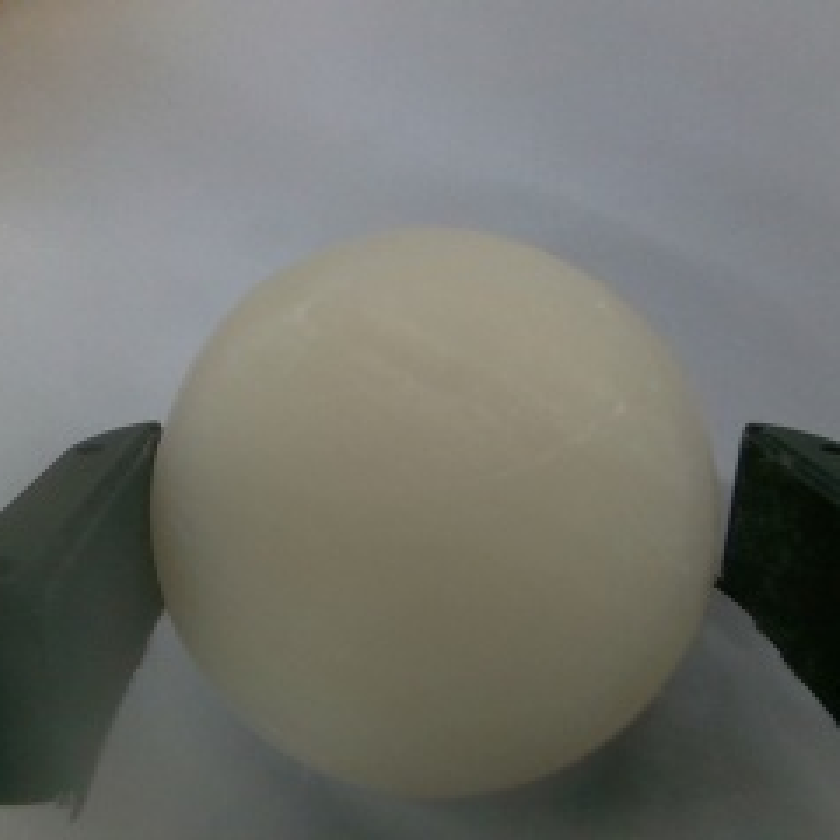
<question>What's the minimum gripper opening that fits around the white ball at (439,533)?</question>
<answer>Around 5.8 cm</answer>
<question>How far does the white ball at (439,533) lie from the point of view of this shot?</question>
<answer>Around 7.2 cm</answer>
